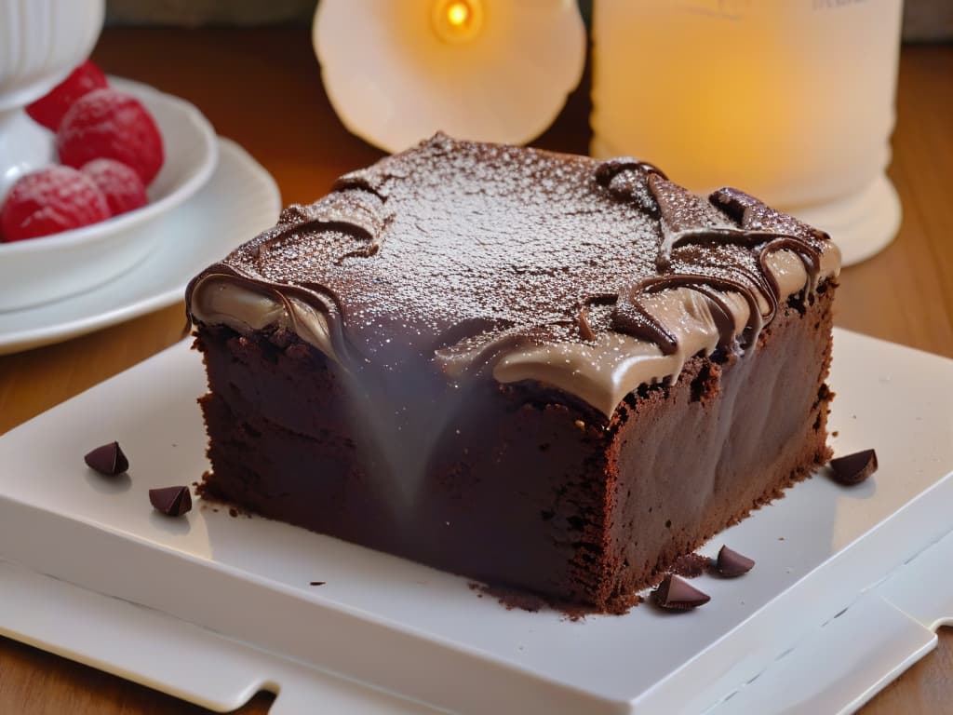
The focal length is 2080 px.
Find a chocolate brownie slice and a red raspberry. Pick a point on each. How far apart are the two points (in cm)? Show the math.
Chocolate brownie slice: at (516, 364), depth ≈ 30.3 cm
Red raspberry: at (111, 133), depth ≈ 44.3 cm
Offset in the image plane ≈ 9.7 cm
Depth offset = 44.3 - 30.3 = 14.0 cm
Straight-line distance = √(offset in the image plane² + depth offset²) = √(9.7² + 14.0²) = 17.0 cm
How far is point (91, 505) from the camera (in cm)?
33.2
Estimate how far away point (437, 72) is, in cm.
50.2
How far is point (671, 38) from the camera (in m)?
0.43
